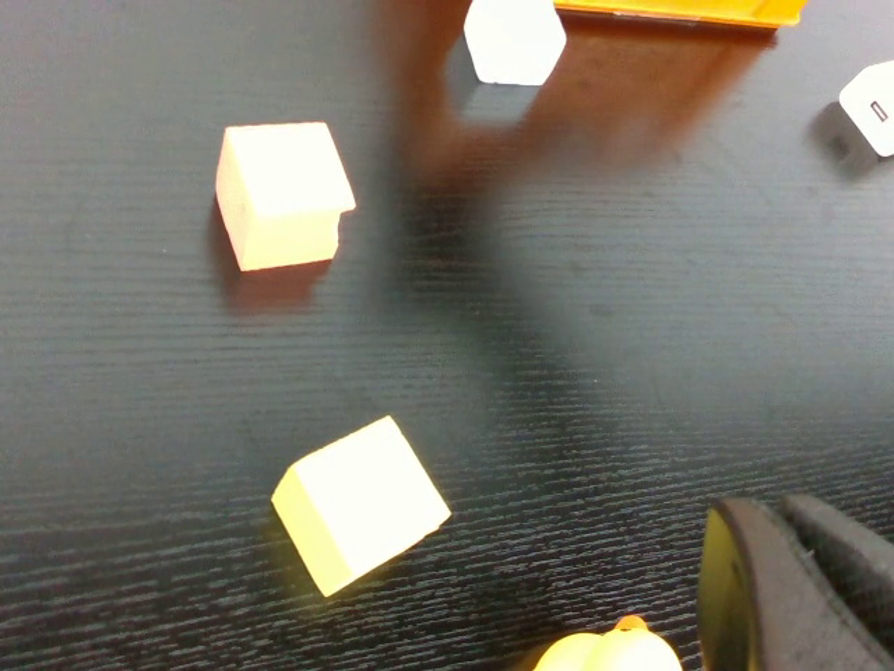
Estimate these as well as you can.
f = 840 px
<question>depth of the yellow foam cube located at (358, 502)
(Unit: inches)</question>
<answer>about 9.7 inches</answer>
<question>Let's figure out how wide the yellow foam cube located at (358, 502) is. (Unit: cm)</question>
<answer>about 4.8 centimetres</answer>
